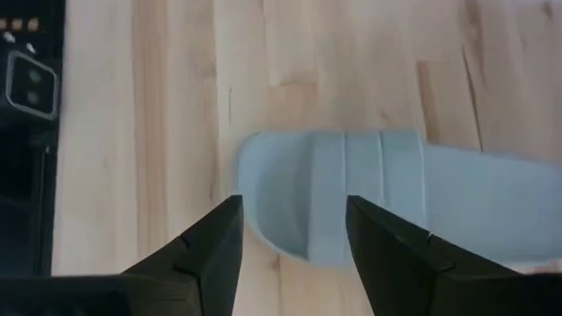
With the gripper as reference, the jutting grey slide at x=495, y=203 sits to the right.
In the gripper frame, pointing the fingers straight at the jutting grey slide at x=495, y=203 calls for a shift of 15 cm to the right and 5 cm down.
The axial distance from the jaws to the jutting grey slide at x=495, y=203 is 10 cm.
